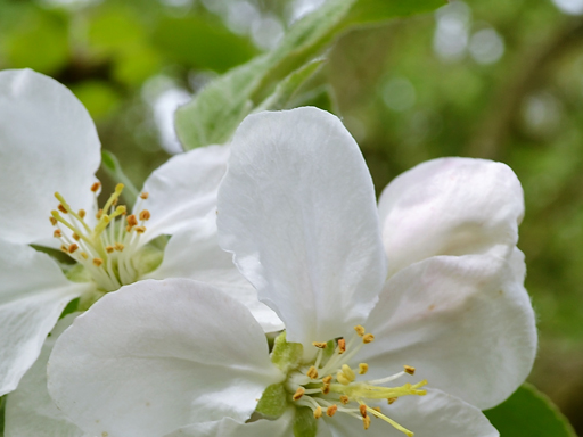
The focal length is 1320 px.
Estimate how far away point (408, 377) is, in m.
0.13
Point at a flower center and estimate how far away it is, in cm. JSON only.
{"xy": [334, 385], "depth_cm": 12.7}
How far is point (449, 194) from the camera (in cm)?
12.6
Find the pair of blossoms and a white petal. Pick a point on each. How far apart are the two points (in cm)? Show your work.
Pair of blossoms: at (214, 348), depth ~ 12.0 cm
White petal: at (302, 220), depth ~ 12.0 cm
Difference across the image ~ 1.4 cm
Depth difference = 12.0 - 12.0 = 0.0 cm
Straight-line distance = sqrt(difference across the image**2 + depth difference**2) = sqrt(1.4**2 + 0.0**2) = 1.4 cm
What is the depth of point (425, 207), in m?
0.13
